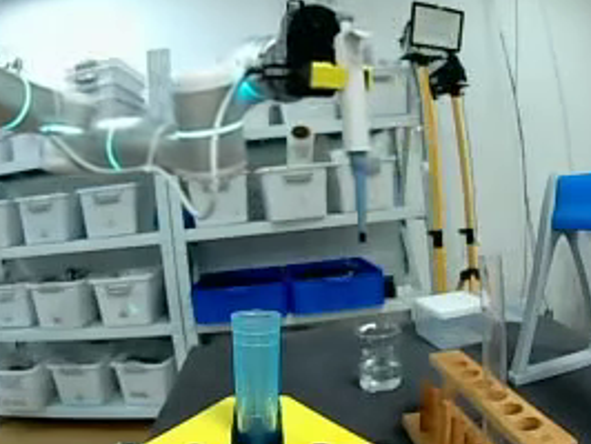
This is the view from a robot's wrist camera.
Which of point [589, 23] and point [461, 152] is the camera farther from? point [589, 23]
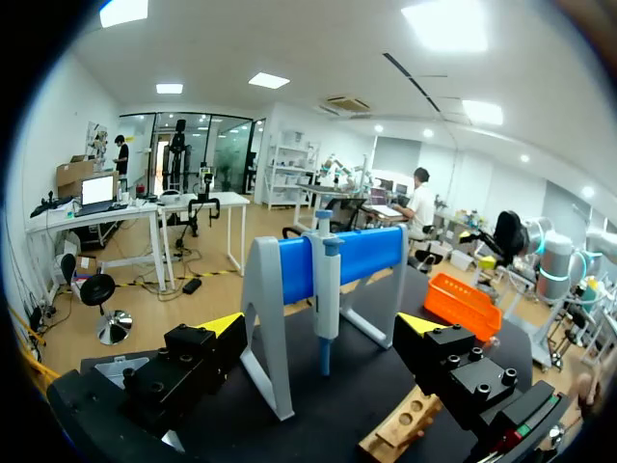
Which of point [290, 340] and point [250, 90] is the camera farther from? point [250, 90]
